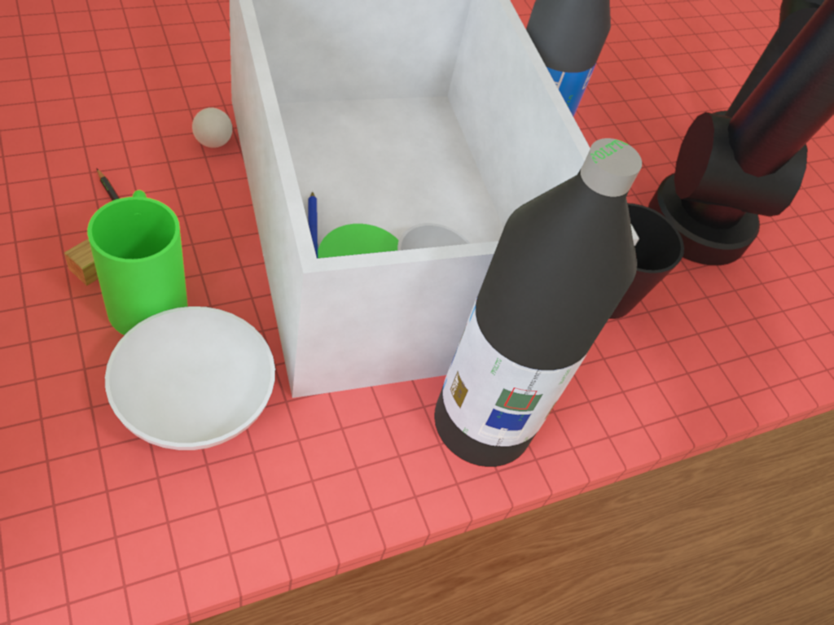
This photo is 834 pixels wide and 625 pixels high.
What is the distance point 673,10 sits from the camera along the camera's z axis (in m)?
1.14

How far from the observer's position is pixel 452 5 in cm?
83.2

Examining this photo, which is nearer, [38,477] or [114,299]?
[38,477]

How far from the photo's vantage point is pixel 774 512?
4.902 ft

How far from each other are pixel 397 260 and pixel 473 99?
0.37 metres

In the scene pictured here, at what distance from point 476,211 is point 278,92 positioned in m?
0.25

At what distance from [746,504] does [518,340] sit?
117.3cm

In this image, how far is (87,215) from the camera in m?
0.74

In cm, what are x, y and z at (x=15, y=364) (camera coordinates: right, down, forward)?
(-32.6, 4.3, 64.3)

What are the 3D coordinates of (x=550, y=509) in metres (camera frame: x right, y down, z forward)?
(0.240, 0.354, 1.418)

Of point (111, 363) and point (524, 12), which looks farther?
point (524, 12)

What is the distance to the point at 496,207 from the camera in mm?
835

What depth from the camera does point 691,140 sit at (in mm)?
811

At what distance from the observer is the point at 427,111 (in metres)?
0.91

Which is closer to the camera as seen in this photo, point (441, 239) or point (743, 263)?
point (441, 239)

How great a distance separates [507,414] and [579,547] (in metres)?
0.89

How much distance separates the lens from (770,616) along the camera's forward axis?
4.500ft
